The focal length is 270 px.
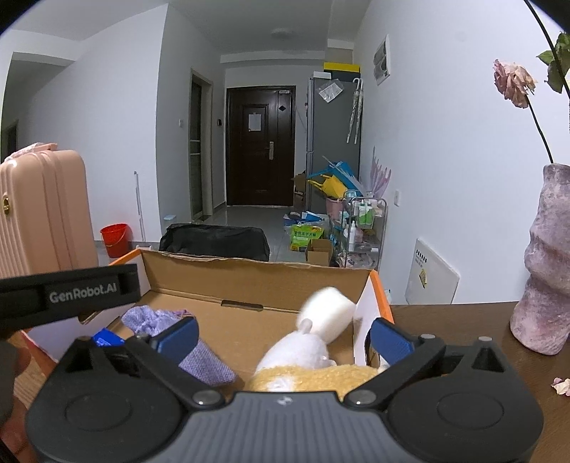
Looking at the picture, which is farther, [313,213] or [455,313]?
[313,213]

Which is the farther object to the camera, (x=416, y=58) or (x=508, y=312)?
(x=416, y=58)

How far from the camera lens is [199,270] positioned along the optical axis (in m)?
0.347

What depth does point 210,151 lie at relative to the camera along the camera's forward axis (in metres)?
3.579

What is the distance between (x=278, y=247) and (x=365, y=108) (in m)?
1.690

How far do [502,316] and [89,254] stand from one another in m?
0.672

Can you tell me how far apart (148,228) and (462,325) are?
9.203ft

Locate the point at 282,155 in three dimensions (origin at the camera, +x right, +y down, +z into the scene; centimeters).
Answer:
(-5.8, -172.4, 428.4)

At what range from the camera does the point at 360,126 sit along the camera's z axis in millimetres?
2453

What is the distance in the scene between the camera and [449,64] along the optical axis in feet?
2.327

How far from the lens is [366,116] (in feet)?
7.256

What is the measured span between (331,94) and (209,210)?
2.433m

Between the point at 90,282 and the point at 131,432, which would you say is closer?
the point at 131,432

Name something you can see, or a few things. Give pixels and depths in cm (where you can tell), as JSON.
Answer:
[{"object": "pouch", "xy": [200, 352]}, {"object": "purple vase", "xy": [541, 285]}, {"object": "white foam cylinder", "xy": [329, 315], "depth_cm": 25.5}]

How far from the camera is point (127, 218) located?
246.6 centimetres

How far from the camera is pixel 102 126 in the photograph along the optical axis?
6.817 feet

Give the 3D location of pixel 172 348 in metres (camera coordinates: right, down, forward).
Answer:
(-0.049, 0.039, 0.102)

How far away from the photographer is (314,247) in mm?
2157
